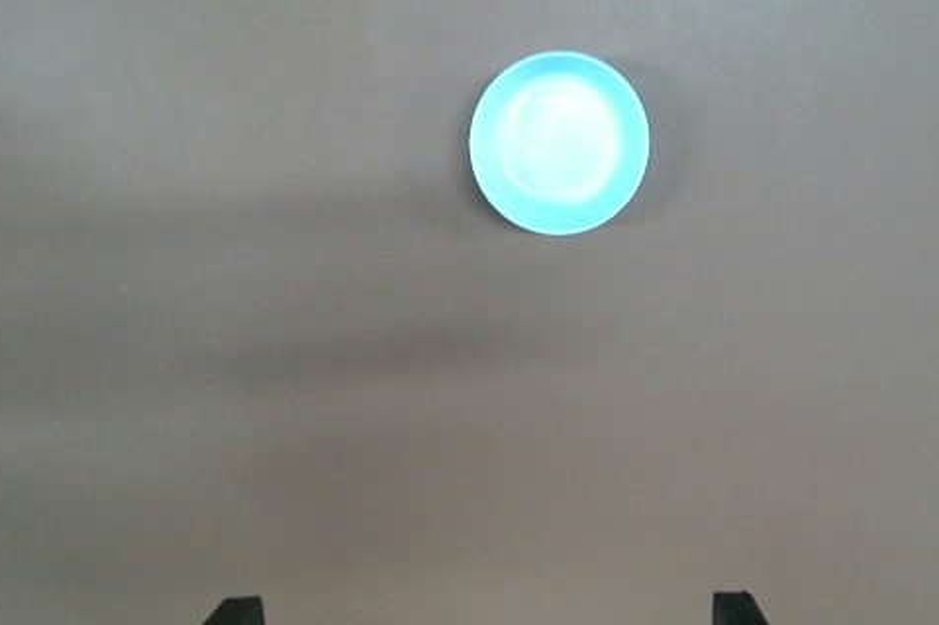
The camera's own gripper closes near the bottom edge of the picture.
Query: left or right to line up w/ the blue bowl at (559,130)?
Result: Right.
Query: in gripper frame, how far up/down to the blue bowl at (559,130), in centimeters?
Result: Up: 15.7 cm.
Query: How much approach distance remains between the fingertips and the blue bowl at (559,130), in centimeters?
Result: 39.5 cm.
